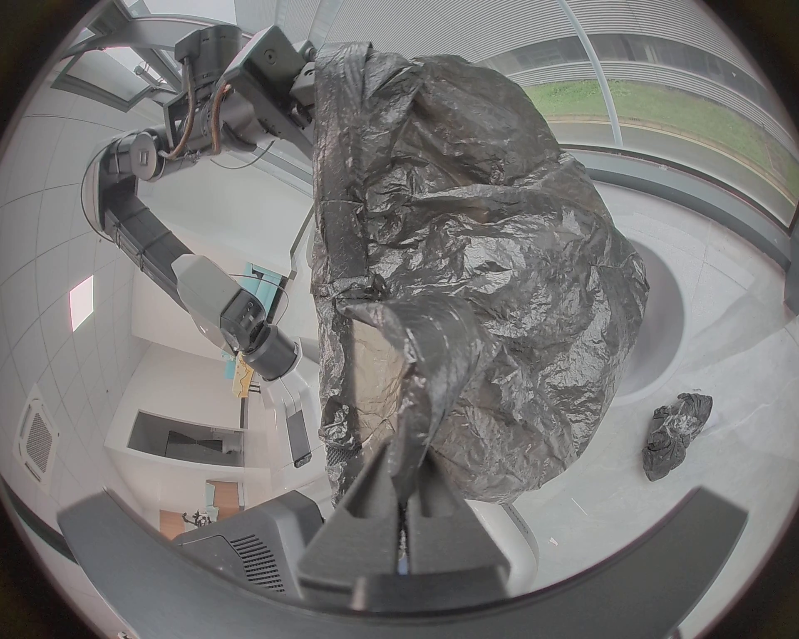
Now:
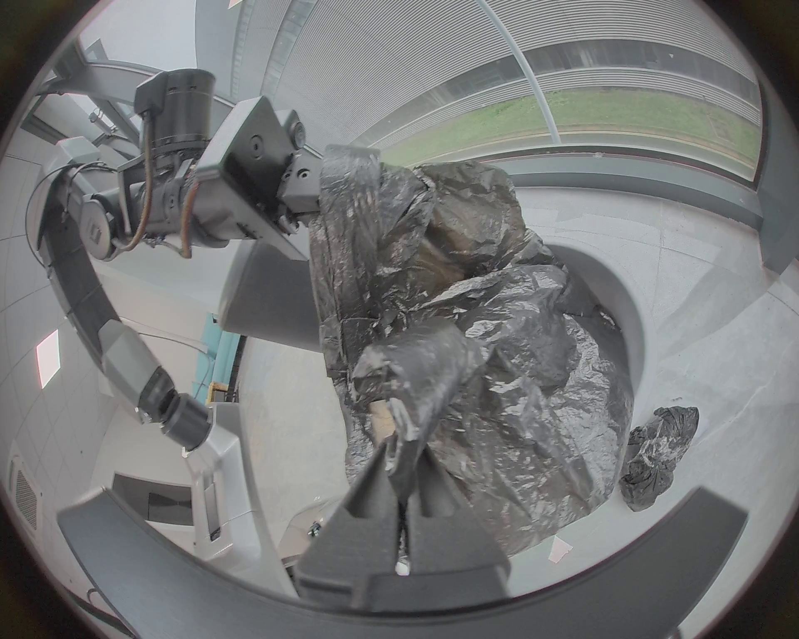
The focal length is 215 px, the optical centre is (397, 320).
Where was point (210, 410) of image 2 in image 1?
[295, 343]
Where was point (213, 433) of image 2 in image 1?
[300, 365]
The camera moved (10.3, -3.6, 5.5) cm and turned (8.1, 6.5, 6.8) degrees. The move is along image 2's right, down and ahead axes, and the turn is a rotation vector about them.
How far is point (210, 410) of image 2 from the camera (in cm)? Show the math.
In image 1: (295, 343)
Lens distortion: too large to triangulate
Depth ≈ 28.9 cm
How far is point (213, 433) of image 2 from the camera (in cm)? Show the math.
In image 1: (300, 365)
Lens distortion: too large to triangulate
Depth ≈ 25.8 cm
